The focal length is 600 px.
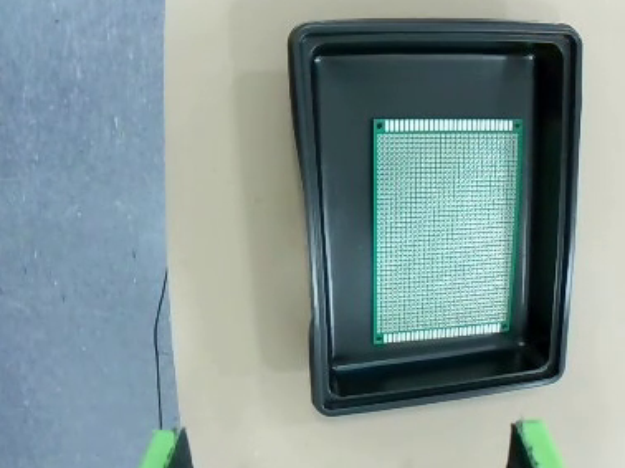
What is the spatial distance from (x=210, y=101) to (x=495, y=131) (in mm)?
142

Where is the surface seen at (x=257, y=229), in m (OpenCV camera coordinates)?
(-0.027, -0.003, 0.295)

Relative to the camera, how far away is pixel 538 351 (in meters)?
0.31

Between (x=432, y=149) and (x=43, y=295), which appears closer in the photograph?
(x=432, y=149)

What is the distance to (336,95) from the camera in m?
0.28

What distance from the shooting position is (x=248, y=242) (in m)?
0.30

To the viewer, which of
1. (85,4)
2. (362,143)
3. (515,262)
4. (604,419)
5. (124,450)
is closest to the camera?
(362,143)

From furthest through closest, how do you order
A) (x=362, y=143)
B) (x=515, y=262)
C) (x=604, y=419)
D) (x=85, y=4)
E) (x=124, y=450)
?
(x=124, y=450)
(x=85, y=4)
(x=604, y=419)
(x=515, y=262)
(x=362, y=143)

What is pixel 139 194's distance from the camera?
1114mm

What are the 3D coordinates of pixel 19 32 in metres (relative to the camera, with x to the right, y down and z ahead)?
(-0.563, -0.385, 1.005)

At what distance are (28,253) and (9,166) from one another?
0.592 feet

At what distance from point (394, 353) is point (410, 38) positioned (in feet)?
0.54

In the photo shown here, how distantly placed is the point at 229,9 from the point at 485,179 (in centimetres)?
15.3

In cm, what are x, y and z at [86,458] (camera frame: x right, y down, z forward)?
(-52.9, 51.3, 124.9)

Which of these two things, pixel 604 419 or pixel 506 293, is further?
pixel 604 419

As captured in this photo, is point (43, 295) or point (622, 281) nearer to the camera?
point (622, 281)

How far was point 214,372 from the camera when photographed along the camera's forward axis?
1.020 feet

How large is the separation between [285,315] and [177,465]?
18.8 cm

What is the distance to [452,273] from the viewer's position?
31.1 cm

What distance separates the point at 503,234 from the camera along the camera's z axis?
0.31 meters

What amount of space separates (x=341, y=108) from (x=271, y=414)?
169 mm

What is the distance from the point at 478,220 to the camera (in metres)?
0.30

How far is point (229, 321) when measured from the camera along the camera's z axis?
0.30 metres
